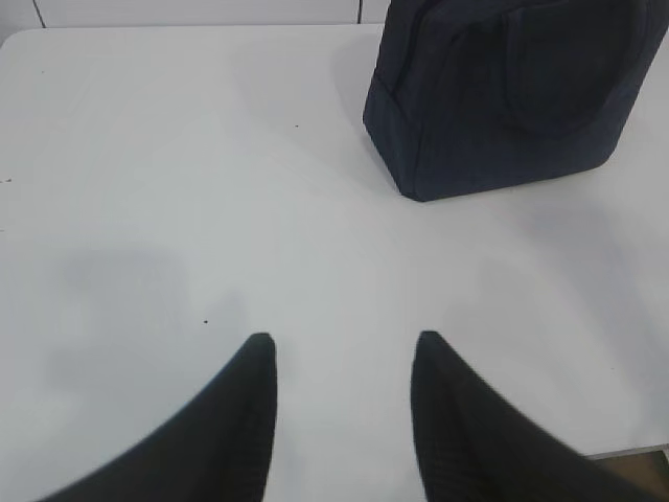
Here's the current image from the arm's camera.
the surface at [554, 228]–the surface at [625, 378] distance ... 5 inches
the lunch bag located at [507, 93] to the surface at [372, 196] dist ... 5 inches
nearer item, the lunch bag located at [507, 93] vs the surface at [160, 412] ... the surface at [160, 412]
